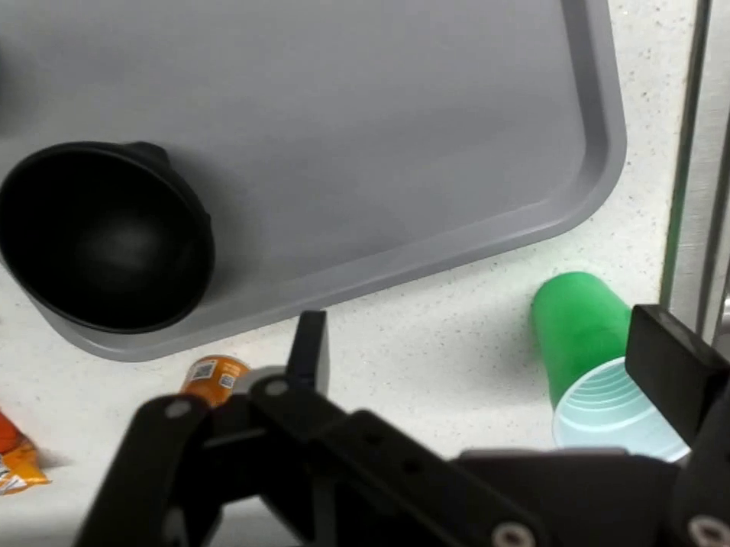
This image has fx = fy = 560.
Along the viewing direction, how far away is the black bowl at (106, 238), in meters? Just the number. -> 0.369
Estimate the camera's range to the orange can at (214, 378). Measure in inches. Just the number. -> 16.5
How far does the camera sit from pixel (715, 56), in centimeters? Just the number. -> 32.5
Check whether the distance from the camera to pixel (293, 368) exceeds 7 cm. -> Yes.
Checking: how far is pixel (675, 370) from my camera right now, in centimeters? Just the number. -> 13.5
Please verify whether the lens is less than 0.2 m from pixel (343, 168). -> No.
